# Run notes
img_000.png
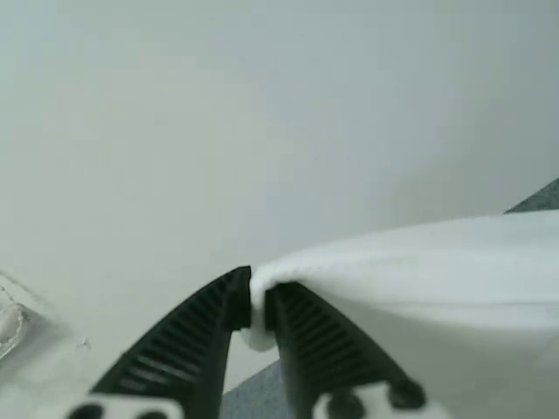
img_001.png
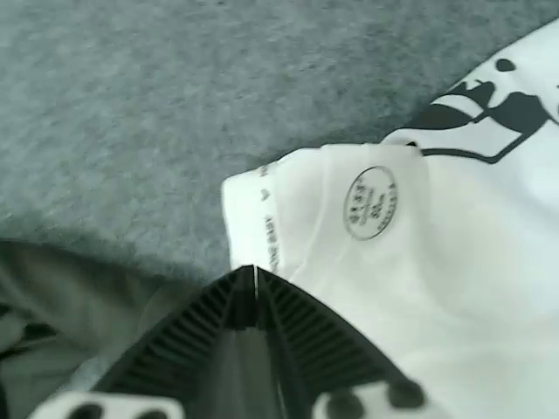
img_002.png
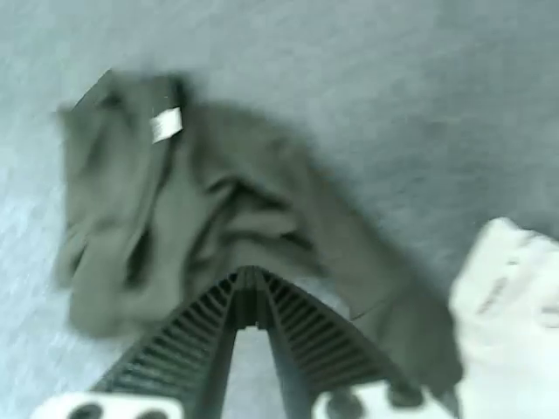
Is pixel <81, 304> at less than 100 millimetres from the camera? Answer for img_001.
Nope
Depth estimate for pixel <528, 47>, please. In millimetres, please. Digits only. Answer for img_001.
203
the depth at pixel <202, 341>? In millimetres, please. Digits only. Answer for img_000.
96
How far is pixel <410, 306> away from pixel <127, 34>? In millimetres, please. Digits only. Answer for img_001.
243
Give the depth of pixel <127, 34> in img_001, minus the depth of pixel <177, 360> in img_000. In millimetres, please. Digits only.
175
